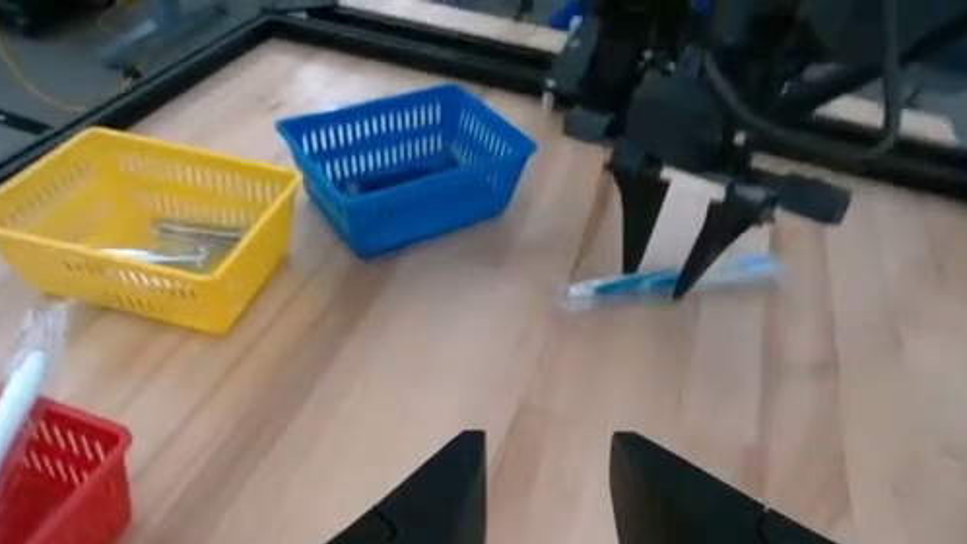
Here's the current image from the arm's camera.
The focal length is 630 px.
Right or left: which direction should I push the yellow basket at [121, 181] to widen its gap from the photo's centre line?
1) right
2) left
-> 2
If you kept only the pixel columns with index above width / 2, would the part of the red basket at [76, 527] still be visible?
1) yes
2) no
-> 2
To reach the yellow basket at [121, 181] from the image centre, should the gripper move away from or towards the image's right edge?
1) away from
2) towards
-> 1
